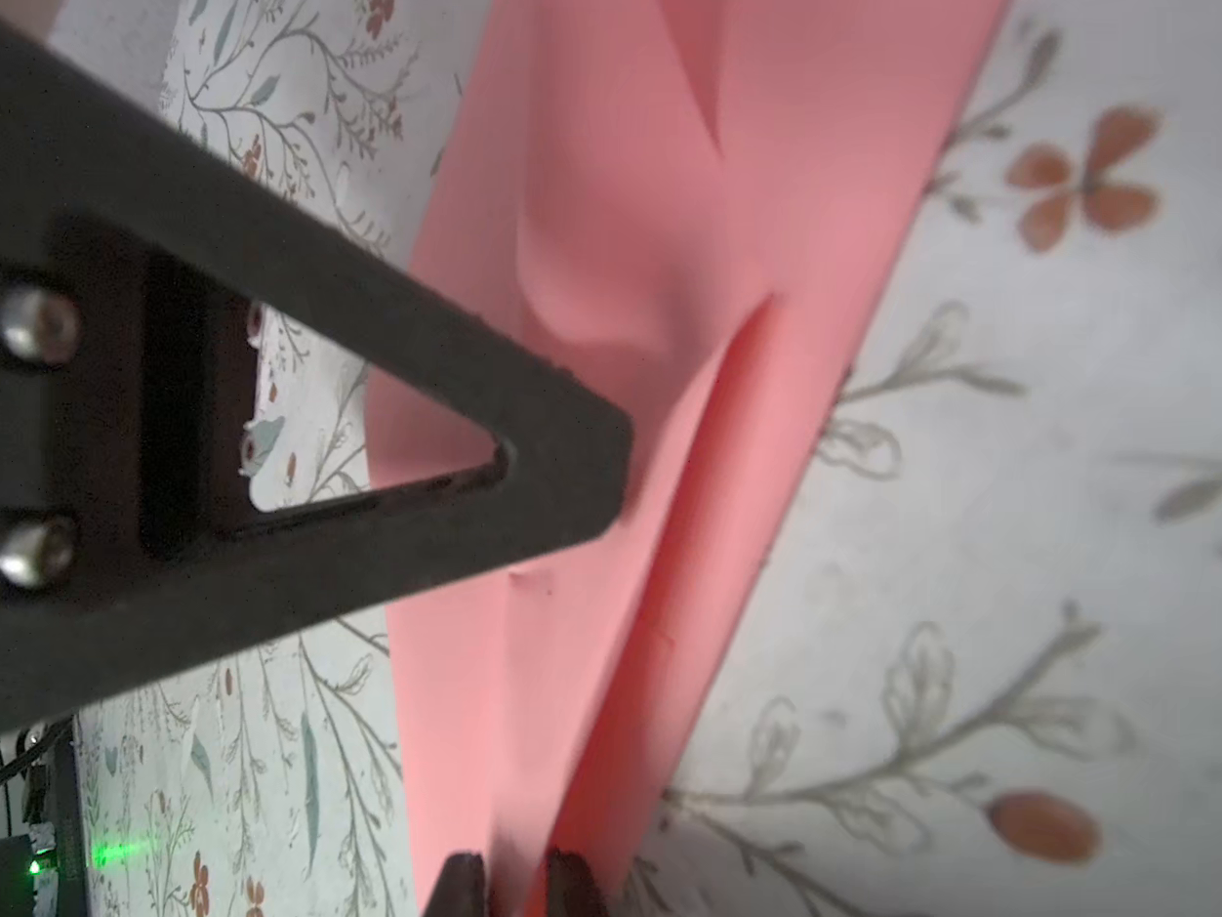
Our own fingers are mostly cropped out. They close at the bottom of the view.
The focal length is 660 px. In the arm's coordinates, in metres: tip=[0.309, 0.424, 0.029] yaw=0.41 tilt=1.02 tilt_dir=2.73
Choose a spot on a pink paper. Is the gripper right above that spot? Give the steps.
Pink paper: at (710, 109)
Spot straight below the gripper: (523, 889)
Gap right in the image ≈ 0.040 m
Gap up in the image ≈ 0.097 m
Image right, in the arm's axes = (cos(yaw), sin(yaw)) = (cos(0.41), sin(0.41)) = (0.917, 0.399)
Image up, in the arm's axes = (-sin(yaw), cos(yaw)) = (-0.399, 0.917)
Move = gap right * image right + gap up * image up = 0.040 * (0.917, 0.399) + 0.097 * (-0.399, 0.917) = (-0.002, 0.105) m
Target = tip + move = (0.309, 0.424) + (-0.002, 0.105) = (0.307, 0.529) m
Length of the move = sqrt((-0.002)^2 + 0.105^2) = 0.105 m
Lined up (within 0.02 m)? 0.105 >= 0.02, so no
